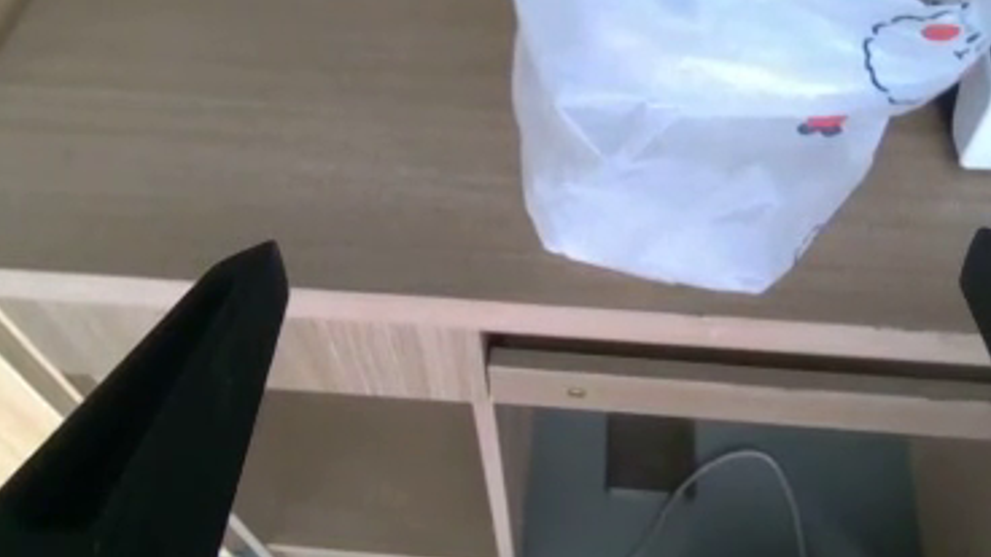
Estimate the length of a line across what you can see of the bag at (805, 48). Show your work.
Physical span ≈ 19.4 cm
Endpoints: (518, 48), (989, 48)
Apparent span = 989 − 518 = 471 px
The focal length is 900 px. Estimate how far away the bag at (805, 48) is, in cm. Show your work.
Depth = focal length × physical span / apparent span = 900 × 19.4 / 471 = 37.1 cm
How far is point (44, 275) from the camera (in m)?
0.466
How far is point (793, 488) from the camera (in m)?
1.142
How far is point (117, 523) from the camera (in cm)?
8.3
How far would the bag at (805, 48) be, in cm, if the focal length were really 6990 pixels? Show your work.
Depth = focal length × physical span / apparent span = 6990 × 19.4 / 471 = 287.9 cm
